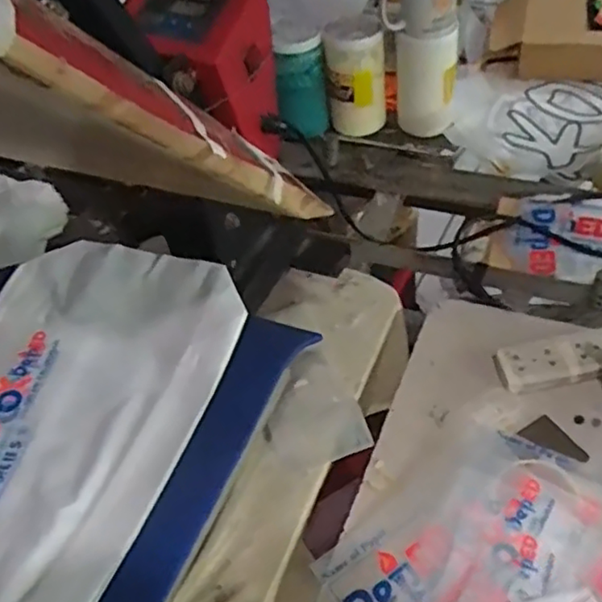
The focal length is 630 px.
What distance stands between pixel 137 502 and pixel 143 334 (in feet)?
0.59

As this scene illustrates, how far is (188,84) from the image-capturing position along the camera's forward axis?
60.1 cm

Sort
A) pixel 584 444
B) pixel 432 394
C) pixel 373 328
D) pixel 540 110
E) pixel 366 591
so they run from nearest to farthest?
pixel 366 591, pixel 584 444, pixel 432 394, pixel 373 328, pixel 540 110

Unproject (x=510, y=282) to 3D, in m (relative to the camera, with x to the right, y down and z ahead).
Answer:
(0.285, -0.025, 0.838)

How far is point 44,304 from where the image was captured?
2.309 ft

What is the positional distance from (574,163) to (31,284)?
0.75m

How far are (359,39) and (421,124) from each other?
0.18 m

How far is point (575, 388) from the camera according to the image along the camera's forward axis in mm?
678

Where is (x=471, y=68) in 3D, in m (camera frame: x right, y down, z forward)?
(0.303, -0.411, 1.117)

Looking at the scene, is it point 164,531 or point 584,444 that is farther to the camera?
point 584,444

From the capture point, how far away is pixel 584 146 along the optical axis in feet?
3.07

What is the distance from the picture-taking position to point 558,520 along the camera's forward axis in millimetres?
579

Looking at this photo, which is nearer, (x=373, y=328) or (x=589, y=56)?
(x=373, y=328)

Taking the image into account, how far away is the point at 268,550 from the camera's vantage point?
2.052 feet

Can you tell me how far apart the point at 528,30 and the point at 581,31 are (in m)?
0.09

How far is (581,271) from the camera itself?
0.79 metres

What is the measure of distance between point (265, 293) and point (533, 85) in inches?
24.21

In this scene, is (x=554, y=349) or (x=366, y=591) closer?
(x=366, y=591)

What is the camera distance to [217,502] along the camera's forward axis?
534mm

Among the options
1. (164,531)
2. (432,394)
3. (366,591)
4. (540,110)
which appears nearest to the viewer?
(164,531)

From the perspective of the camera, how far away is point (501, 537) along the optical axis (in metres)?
0.58

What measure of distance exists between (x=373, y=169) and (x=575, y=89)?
0.37 metres

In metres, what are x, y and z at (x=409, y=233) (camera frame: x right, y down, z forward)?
(0.269, -0.165, 1.539)
